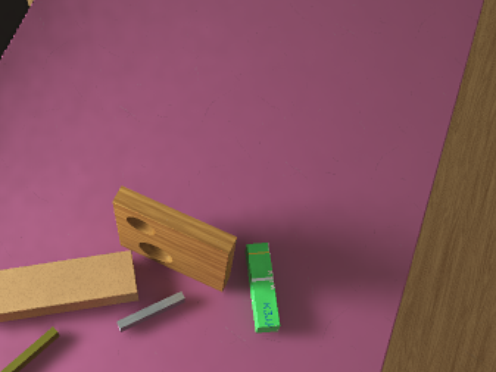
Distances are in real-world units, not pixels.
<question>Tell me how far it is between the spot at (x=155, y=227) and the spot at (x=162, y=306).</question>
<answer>Roughly 4.5 in.</answer>
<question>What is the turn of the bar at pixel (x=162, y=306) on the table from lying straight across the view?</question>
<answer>Roughly 28°.</answer>
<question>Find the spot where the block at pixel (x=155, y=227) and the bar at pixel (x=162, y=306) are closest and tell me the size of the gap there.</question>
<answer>Roughly 0.9 in.</answer>
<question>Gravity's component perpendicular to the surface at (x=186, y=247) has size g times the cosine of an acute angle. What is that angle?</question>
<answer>Roughly 90°.</answer>
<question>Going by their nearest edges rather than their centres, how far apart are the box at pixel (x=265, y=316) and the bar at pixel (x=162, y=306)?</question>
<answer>Roughly 3.0 in.</answer>
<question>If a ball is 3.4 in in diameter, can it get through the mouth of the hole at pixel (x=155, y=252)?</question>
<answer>No.</answer>
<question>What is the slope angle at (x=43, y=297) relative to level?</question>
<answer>Roughly 1°.</answer>
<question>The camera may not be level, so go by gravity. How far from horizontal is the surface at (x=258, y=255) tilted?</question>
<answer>Roughly 0°.</answer>
